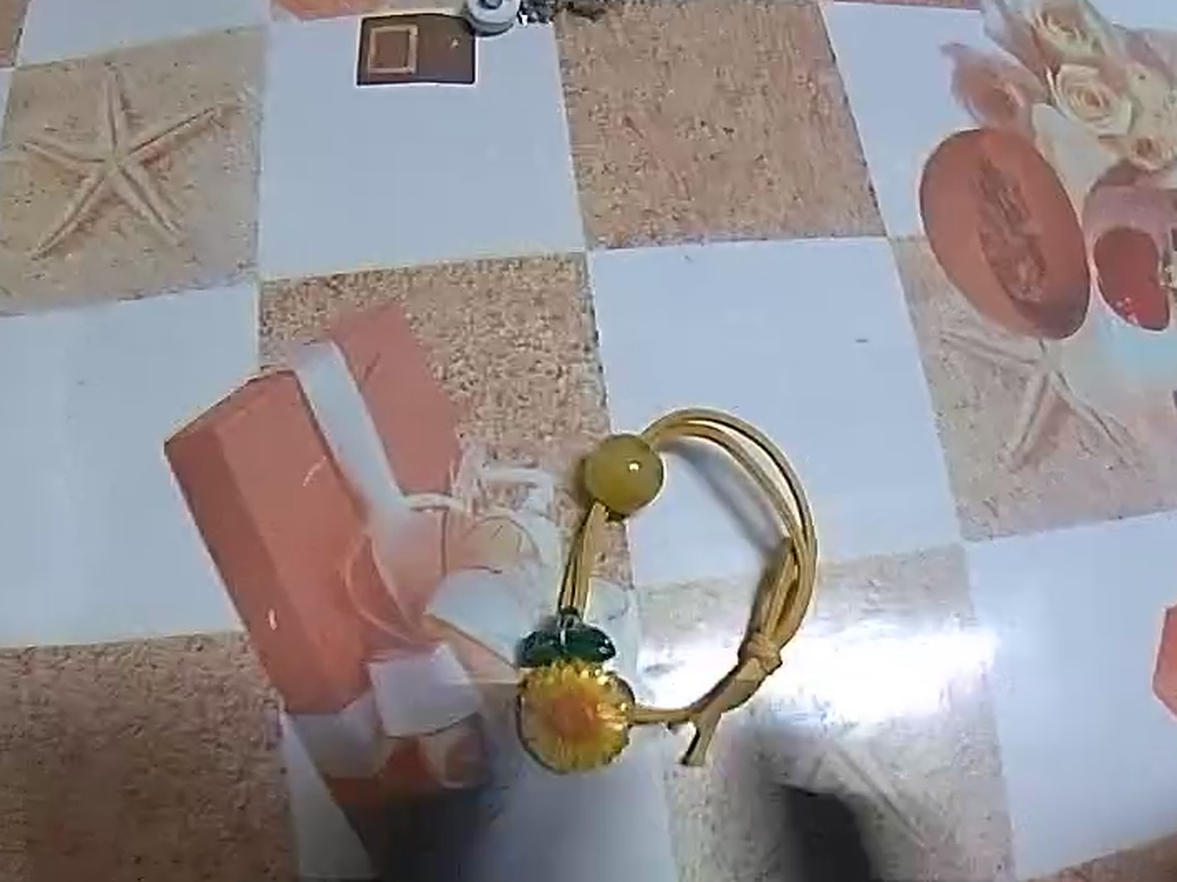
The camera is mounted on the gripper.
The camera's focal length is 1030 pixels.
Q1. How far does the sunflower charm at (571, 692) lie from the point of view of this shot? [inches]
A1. Its depth is about 6.5in.

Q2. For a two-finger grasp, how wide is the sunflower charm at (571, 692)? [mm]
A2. Maybe 18mm.

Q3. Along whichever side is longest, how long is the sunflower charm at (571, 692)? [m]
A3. About 0.028m.

